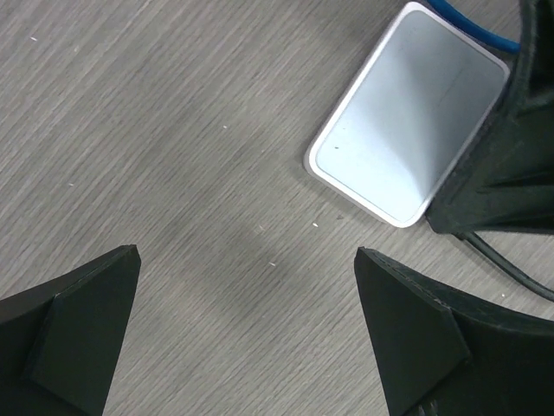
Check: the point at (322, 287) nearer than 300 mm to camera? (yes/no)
yes
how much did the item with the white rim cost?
can't tell from the photo
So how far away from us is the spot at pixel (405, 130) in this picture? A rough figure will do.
roughly 202 mm
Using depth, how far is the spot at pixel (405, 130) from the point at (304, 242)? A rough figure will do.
roughly 84 mm
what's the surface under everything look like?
greyish, wood-grain look with light specks
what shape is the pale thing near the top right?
rectangle with rounded corners
